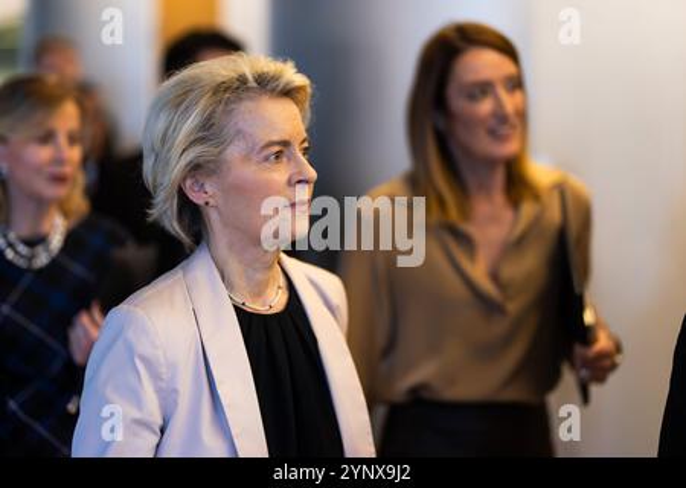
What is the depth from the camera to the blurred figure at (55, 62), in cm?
892.0
